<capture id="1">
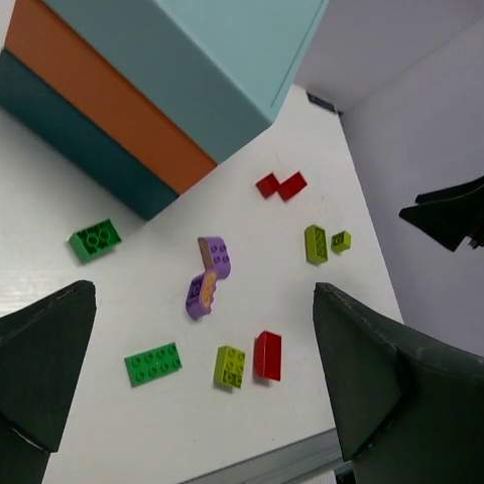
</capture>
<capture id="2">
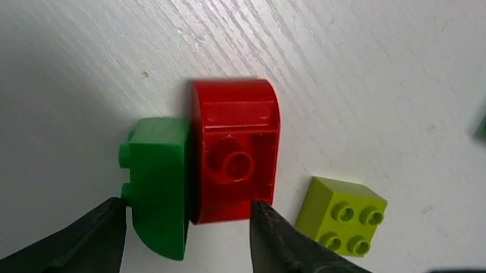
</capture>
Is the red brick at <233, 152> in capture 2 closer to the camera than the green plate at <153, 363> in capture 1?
Yep.

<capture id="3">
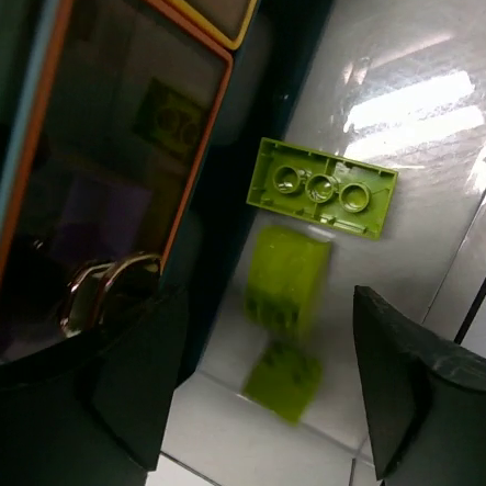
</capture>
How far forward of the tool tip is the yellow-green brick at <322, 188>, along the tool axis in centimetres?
7.6

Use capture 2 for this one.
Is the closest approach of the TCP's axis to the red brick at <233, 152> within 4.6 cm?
Yep.

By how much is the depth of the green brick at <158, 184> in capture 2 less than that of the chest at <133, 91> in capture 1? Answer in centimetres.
22.5

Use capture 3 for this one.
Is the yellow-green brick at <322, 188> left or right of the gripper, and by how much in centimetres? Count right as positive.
2.4

